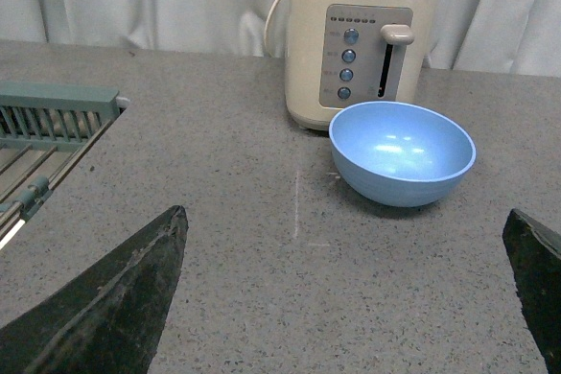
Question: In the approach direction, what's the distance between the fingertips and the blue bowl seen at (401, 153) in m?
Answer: about 0.283 m

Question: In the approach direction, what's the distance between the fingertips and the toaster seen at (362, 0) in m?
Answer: about 0.313 m

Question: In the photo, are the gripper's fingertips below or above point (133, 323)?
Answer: above

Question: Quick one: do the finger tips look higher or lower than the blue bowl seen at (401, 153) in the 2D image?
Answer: lower

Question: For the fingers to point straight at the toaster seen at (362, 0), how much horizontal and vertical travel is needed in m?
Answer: right by 0.045 m and up by 0.007 m

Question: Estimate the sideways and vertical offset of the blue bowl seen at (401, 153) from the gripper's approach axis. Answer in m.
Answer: right by 0.094 m and down by 0.148 m

